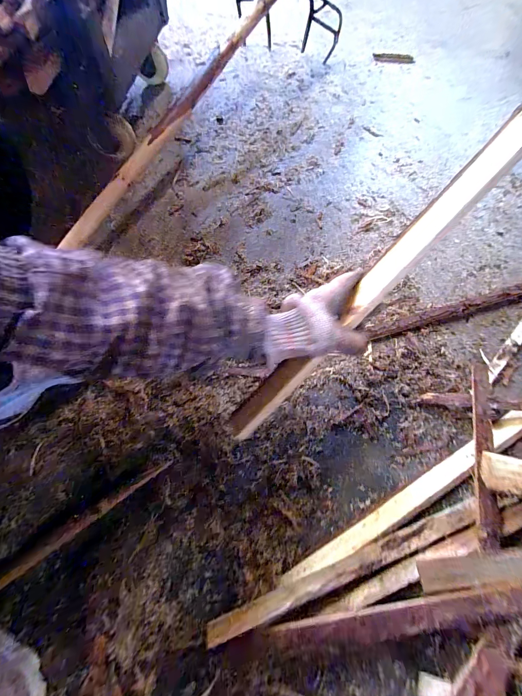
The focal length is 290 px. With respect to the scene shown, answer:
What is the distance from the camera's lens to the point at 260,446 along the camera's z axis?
408mm

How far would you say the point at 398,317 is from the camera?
1.493 feet

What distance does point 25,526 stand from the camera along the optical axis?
1.296 feet

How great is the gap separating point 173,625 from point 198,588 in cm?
3.7

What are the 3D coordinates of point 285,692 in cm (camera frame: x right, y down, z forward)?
(2.6, 33.4, 31.4)

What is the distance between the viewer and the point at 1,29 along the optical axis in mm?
394

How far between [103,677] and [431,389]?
49.6 cm

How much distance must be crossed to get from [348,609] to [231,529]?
5.73 inches

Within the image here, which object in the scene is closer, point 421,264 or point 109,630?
point 109,630

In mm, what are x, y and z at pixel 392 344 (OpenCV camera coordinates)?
(208, -10, 444)

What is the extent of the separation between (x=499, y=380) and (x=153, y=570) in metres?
0.515

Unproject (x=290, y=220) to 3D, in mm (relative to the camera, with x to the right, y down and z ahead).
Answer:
(62, -257, 555)

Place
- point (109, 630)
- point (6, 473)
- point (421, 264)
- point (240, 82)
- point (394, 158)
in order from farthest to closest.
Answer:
point (240, 82)
point (394, 158)
point (421, 264)
point (6, 473)
point (109, 630)

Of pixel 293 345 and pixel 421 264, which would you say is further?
pixel 421 264

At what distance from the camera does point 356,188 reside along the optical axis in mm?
580

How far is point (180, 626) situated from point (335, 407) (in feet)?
0.962

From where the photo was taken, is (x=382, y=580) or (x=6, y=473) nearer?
(x=382, y=580)

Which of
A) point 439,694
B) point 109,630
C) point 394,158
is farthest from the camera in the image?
point 394,158

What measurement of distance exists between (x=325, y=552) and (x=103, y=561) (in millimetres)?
257

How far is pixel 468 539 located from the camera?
0.315m

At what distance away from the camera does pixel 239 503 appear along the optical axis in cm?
38.3

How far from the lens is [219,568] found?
35.9 centimetres

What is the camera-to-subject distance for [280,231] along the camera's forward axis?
54.7cm
